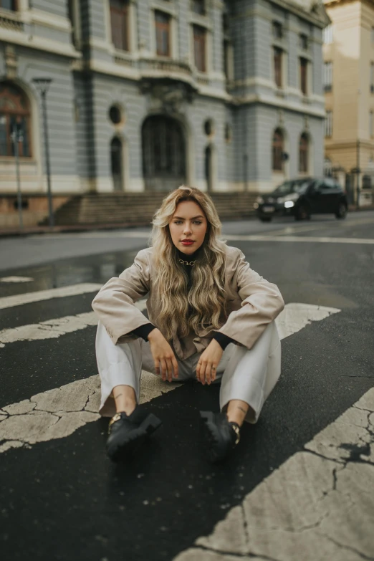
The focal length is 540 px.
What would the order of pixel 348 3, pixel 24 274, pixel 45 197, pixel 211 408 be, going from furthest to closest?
pixel 348 3 → pixel 45 197 → pixel 24 274 → pixel 211 408

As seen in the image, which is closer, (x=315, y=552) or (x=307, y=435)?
(x=315, y=552)

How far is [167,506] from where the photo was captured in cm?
195

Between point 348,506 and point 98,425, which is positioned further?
point 98,425

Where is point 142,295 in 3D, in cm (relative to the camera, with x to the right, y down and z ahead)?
(-25, 8, 304)

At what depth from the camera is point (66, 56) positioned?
2134 centimetres

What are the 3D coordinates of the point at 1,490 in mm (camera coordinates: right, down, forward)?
(-702, 796, 2064)

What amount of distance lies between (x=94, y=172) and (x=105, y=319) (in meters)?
22.0

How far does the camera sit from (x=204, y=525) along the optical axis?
1825 mm

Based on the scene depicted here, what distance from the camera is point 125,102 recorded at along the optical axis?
81.6 feet

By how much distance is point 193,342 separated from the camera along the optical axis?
2.97m

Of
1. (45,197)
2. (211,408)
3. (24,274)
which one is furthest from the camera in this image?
(45,197)

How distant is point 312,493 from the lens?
2.01 meters

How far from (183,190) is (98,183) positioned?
21.5 meters

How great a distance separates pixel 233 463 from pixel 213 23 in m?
31.1

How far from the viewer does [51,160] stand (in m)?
21.3

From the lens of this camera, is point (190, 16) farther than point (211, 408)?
Yes

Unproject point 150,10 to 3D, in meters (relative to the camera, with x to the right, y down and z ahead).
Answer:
(-1.70, -12.72, 25.66)

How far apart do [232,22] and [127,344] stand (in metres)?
33.4

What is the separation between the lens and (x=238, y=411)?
2.39m

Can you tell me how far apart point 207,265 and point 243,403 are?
0.80 m

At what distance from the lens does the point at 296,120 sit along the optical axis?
118 ft

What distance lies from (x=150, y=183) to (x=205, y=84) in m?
6.87
